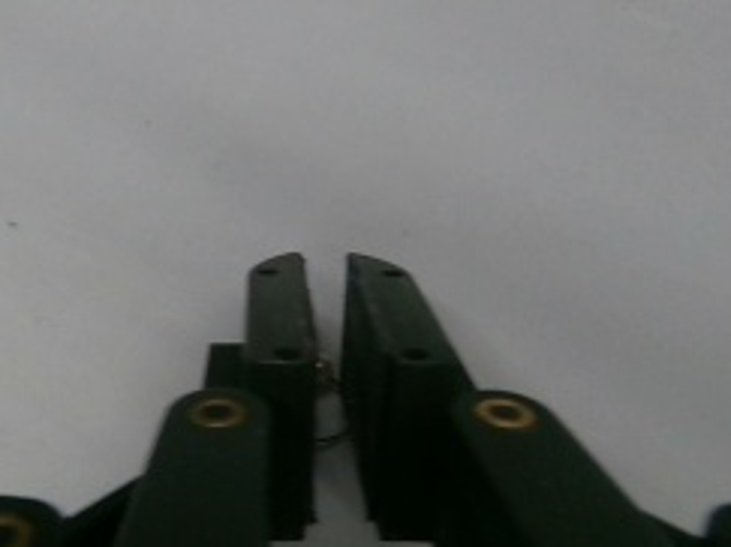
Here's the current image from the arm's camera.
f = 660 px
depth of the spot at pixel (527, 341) Around 119 mm.
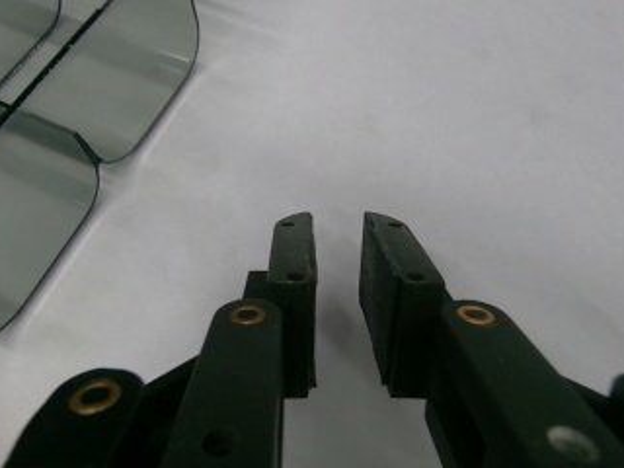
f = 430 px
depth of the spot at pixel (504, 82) Around 151 mm.
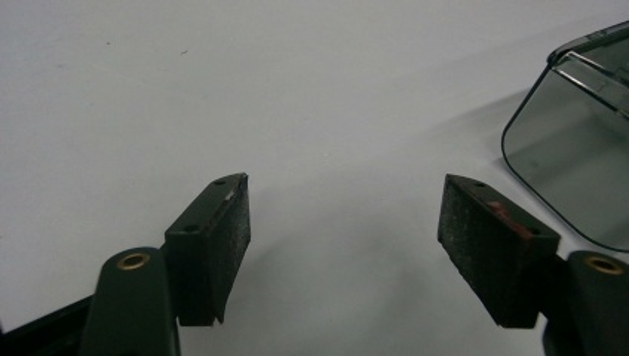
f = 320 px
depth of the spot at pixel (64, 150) Around 137 mm.
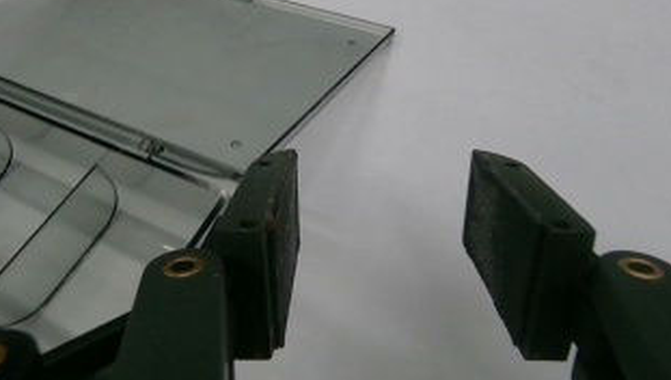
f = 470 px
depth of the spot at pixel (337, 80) Around 210 mm.
